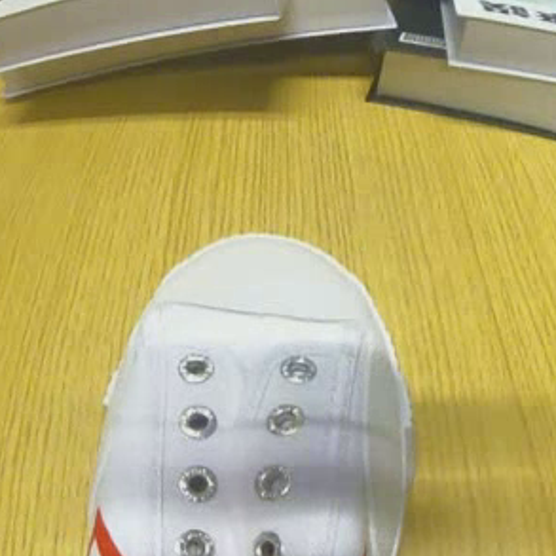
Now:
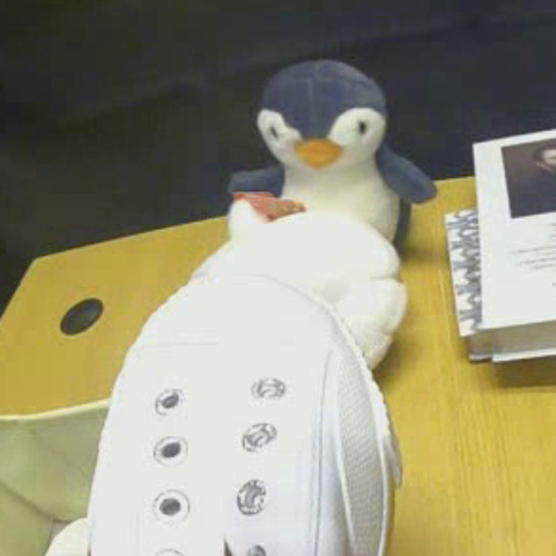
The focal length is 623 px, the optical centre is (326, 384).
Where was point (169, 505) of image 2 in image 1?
moved
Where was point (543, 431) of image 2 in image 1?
[32, 168]
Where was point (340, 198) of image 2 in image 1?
out of view
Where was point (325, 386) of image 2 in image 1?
moved
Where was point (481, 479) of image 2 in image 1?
out of view
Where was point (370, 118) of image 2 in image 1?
out of view
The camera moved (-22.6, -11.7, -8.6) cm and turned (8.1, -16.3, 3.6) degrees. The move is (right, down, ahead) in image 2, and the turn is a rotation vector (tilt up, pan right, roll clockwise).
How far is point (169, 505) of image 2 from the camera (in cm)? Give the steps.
Match in image 1: it moved, so can't triangulate
Depth ≈ 14.6 cm
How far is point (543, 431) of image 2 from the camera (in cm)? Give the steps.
Match in image 1: (32, 168)
Lens distortion: too large to triangulate
Depth ≈ 41.9 cm
